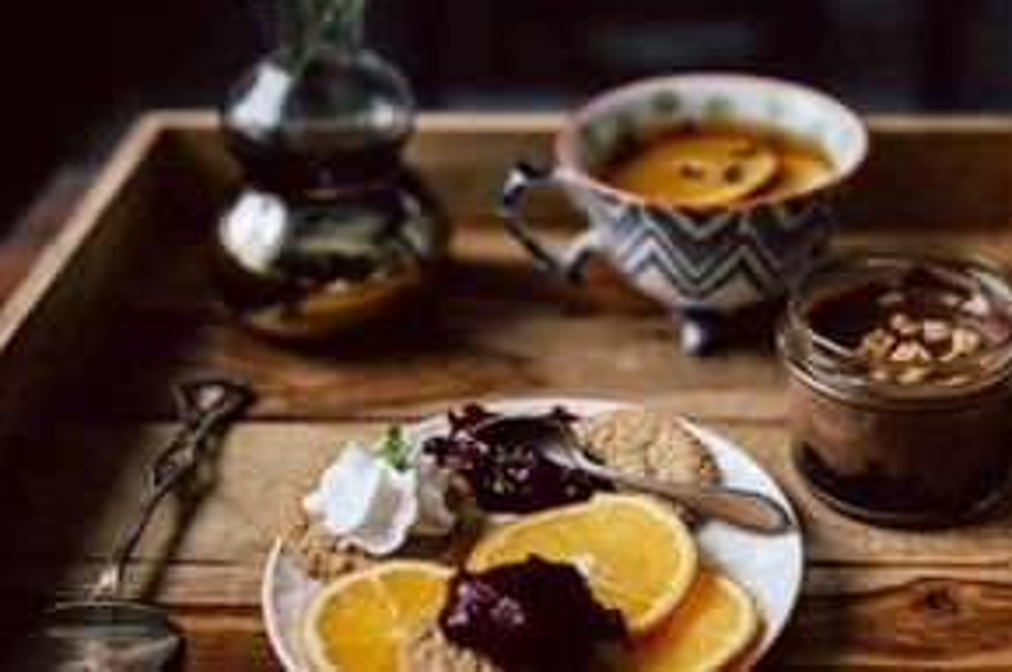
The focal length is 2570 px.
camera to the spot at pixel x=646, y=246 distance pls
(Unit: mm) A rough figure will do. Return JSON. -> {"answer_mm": 827}
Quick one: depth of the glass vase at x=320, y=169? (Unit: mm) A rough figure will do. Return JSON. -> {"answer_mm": 838}
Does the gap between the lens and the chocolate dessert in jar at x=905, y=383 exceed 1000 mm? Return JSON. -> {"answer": false}
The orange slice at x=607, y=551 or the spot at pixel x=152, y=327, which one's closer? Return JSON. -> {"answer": "orange slice at x=607, y=551"}
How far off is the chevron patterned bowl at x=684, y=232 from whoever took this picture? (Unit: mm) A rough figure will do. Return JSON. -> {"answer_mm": 819}
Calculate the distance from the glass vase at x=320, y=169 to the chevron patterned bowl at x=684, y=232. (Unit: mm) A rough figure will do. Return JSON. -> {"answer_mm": 123}
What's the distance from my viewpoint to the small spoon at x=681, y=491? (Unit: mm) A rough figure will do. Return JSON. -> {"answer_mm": 741}
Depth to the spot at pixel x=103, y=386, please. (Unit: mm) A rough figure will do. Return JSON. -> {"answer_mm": 826}
